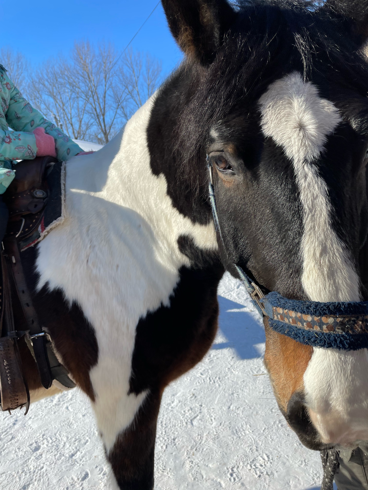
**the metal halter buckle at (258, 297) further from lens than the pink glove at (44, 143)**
No

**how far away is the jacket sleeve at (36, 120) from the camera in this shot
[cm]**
130.4 centimetres

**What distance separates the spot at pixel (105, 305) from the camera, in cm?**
104.4 centimetres

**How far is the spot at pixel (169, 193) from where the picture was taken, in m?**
1.051 metres

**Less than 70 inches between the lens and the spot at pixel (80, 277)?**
Yes

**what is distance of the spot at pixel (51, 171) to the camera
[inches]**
47.0 inches

